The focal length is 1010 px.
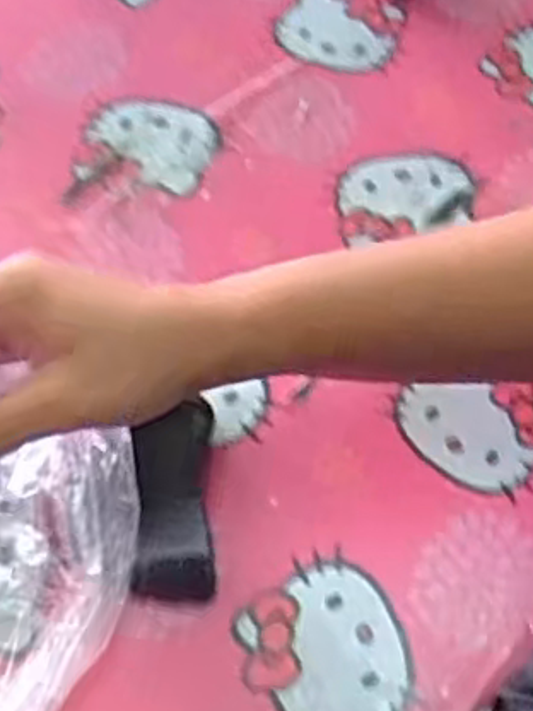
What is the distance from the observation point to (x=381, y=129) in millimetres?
614

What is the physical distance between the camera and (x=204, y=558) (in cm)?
47.2

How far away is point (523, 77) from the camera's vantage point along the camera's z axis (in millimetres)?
635

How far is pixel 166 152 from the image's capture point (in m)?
0.611

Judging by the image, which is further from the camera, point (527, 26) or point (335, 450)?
point (527, 26)

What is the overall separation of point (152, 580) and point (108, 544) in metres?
0.038

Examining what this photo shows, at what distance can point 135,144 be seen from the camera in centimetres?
61.4

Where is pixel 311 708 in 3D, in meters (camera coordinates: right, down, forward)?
(0.021, 0.157, 0.460)

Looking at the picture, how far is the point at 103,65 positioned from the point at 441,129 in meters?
0.219

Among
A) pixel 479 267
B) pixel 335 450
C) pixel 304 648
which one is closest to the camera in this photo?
pixel 479 267

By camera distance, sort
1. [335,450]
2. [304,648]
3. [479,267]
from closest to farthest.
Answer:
[479,267]
[304,648]
[335,450]

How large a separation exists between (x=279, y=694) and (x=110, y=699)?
0.075 m

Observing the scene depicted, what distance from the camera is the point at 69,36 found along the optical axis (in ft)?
2.166

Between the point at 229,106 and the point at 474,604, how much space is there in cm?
33.3

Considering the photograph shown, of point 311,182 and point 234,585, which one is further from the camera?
point 311,182

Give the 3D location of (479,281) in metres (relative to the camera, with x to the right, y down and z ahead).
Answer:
(0.082, -0.029, 0.379)

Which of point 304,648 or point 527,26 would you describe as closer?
point 304,648

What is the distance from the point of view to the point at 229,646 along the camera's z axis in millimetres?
475

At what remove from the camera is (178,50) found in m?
0.651

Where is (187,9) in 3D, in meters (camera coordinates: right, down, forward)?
(-0.052, -0.230, 0.665)

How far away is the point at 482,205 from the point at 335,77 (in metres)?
0.136

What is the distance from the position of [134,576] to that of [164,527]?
1.29 inches

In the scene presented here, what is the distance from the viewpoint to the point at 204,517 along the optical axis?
0.500 meters
